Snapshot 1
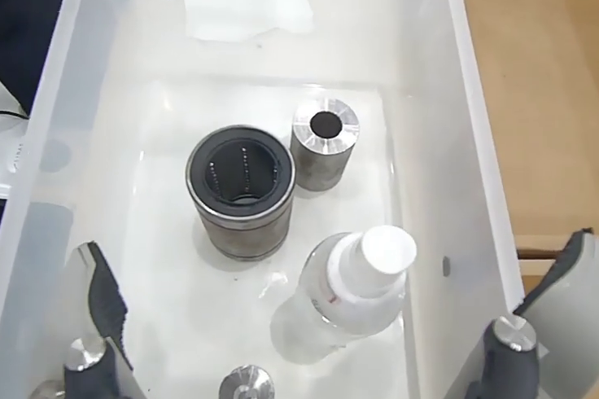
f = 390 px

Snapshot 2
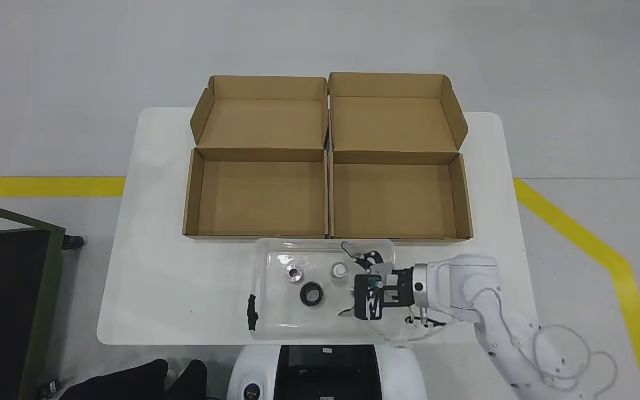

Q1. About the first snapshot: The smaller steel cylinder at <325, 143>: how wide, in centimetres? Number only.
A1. 3.5

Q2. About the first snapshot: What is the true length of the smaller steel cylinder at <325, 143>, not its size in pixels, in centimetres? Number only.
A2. 6.0

